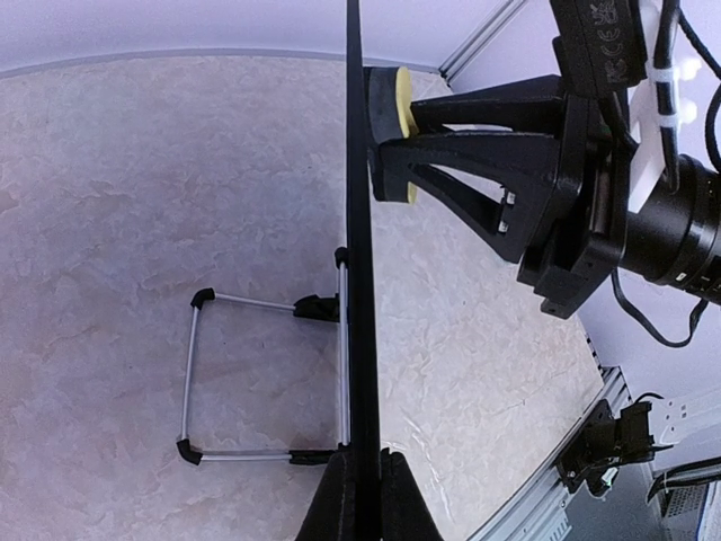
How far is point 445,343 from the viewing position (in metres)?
0.474

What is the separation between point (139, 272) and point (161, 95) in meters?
0.235

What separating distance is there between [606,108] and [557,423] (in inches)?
21.40

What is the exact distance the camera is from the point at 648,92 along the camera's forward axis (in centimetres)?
9.1

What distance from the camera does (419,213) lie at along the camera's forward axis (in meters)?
0.544

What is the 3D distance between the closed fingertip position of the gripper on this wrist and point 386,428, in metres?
0.315

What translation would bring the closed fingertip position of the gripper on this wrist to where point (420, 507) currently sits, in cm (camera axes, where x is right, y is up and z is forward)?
(1.0, 0.5, -2.7)

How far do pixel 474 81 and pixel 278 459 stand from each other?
822 mm

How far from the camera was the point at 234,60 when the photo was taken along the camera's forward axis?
495mm

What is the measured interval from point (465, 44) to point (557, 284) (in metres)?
0.800

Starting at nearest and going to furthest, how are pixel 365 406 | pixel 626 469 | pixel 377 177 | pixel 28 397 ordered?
pixel 365 406, pixel 377 177, pixel 28 397, pixel 626 469

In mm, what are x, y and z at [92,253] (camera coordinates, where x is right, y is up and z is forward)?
(-249, 17, 312)

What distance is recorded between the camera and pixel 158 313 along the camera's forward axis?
1.067 feet

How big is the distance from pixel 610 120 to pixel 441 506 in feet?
1.339

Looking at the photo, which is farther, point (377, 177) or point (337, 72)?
point (337, 72)

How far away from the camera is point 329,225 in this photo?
458mm

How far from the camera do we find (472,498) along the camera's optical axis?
0.400 m

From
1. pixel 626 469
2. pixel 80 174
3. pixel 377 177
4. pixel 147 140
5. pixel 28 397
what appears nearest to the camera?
pixel 377 177

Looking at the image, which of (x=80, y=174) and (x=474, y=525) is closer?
(x=80, y=174)

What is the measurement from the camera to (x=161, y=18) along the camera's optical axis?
413mm

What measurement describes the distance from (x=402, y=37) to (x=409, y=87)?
0.624m

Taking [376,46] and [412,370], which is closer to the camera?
[412,370]

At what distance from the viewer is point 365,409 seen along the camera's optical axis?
0.276 feet

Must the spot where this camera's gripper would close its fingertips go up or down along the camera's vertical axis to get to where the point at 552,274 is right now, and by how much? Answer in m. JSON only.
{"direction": "up", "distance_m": 0.050}

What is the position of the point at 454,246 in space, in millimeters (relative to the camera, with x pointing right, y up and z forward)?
(132, 35, 554)

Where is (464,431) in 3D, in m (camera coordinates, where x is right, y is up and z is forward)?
(0.122, -0.189, 0.435)

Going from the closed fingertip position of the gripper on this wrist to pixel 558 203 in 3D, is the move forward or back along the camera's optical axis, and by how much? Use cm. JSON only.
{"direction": "forward", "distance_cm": 3.4}
